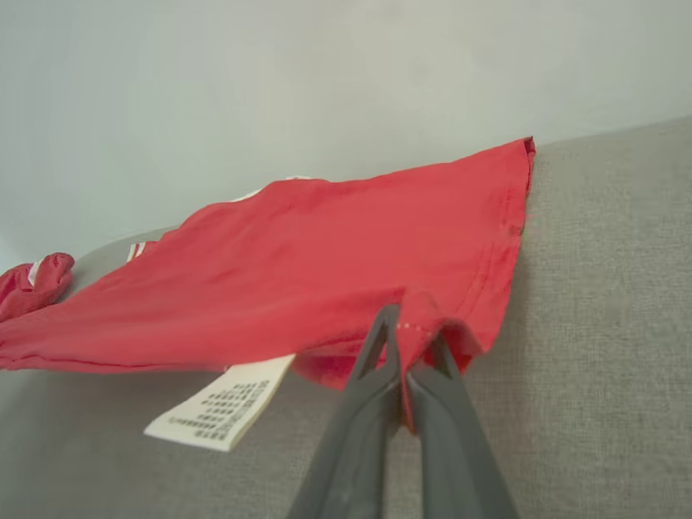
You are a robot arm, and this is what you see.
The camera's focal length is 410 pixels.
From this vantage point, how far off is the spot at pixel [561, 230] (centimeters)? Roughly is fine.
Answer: roughly 24 cm
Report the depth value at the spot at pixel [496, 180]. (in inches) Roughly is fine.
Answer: roughly 12 in
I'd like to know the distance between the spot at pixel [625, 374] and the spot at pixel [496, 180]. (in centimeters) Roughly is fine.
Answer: roughly 20 cm
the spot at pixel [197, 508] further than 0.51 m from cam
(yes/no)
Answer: no
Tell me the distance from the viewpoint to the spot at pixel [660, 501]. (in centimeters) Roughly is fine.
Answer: roughly 11 cm
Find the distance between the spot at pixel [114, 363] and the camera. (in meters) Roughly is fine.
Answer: roughly 0.26 m
